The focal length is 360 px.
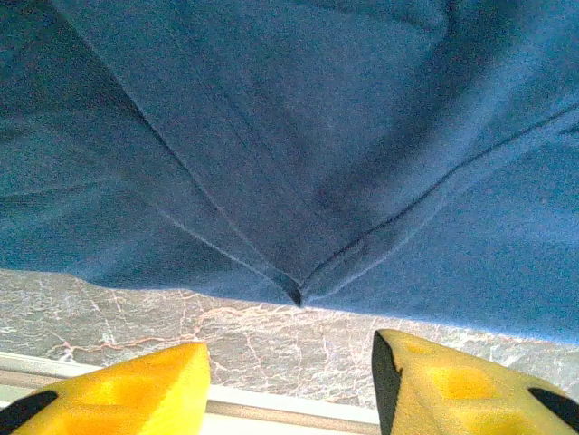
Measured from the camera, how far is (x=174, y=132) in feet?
0.38

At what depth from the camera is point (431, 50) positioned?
11.7 centimetres

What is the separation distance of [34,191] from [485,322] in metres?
0.19

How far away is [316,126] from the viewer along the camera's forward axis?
12.3cm

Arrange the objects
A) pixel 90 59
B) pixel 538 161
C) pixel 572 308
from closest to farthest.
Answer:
pixel 90 59 < pixel 538 161 < pixel 572 308

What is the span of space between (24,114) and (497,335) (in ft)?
0.70

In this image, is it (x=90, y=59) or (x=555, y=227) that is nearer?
(x=90, y=59)

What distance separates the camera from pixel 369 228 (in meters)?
0.14

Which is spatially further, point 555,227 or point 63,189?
point 555,227

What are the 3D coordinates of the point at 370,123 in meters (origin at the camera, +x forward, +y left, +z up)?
(0.125, -0.030, 0.033)

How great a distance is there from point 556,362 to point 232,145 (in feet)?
0.65

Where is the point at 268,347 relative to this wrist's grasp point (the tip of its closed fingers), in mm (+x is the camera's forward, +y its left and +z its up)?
(66, 9, -23)

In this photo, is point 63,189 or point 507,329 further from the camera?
point 507,329

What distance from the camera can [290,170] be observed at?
0.13 m

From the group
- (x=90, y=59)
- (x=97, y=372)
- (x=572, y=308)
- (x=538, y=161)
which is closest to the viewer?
(x=97, y=372)

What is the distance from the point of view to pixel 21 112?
0.11 metres

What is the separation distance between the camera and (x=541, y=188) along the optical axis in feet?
0.47

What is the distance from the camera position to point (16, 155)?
112mm

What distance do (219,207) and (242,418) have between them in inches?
4.41

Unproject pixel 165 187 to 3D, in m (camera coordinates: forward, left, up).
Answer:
(0.122, 0.041, 0.011)

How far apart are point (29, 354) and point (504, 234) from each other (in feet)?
0.68

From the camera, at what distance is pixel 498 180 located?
140mm

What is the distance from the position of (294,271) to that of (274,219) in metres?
0.02

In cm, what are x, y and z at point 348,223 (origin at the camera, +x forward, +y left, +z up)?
(13.7, -2.4, -0.2)

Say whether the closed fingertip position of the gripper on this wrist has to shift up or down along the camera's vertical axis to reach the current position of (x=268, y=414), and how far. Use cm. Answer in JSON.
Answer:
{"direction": "down", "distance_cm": 6.2}

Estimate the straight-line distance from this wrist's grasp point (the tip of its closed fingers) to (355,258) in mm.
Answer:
55

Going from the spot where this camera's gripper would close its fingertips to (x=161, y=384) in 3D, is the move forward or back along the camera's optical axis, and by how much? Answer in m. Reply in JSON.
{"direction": "back", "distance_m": 0.026}
